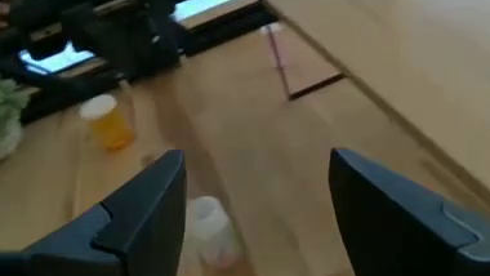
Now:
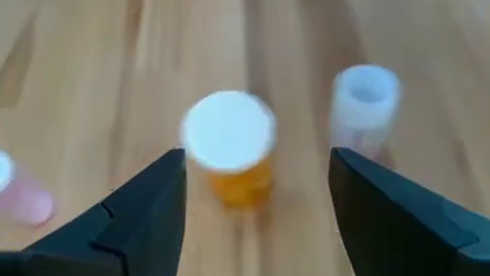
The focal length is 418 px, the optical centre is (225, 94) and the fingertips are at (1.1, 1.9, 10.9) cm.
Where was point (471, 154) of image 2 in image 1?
[300, 239]
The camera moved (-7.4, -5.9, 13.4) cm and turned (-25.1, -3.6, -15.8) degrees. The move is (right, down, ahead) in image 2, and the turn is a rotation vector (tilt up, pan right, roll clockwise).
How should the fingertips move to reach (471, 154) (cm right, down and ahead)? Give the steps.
Same point in image 1: (300, 239)
Lens distortion: small
Without the rotation = (300, 239) rotated by (25.1, 3.6, 15.8) degrees = (306, 71)
Parallax in x = 306 - 471 = -165 px
Pixels from centre = 306 - 225 = 81 px
Depth = (focal length * move right - pixels from centre * move ahead) / parallax = (418 * (-7.4) - 81 * 13.4) / (-165) = (-3093.2 - 1085.4) / (-165) = -4178.6 / (-165) = 25.3 cm
Right of the camera = (x - centre x) * depth / focal length = (471 - 225) * 25.3 / 418 = 14.9 cm
Down from the camera = (y - centre y) * depth / focal length = (154 - 94) * 25.3 / 418 = 3.6 cm
From the fingertips = (right, down, depth) - fingertips = (14.9, 3.6, 25.3) - (1.1, 1.9, 10.9) = (13.8, 1.7, 14.4) cm
Is that point where the fingertips would close? no
